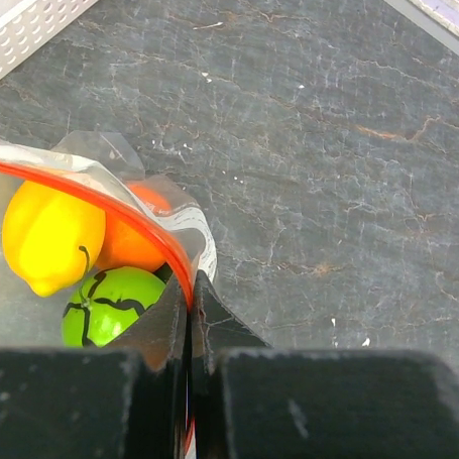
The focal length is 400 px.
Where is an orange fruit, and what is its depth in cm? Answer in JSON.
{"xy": [126, 248], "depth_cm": 28.8}
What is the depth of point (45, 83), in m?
0.360
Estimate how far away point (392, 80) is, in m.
0.464
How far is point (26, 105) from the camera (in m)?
0.353
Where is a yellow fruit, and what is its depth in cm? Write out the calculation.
Position in the image: (47, 224)
Opposite edges: (3, 223), (94, 262)
Size in pixels = √((94 − 3)² + (262 − 223)²) = 99 px
Real size ≈ 6.1 cm
Distance = focal length × real size / size in pixels = 400 × 6.1 / 99 = 24.6 cm
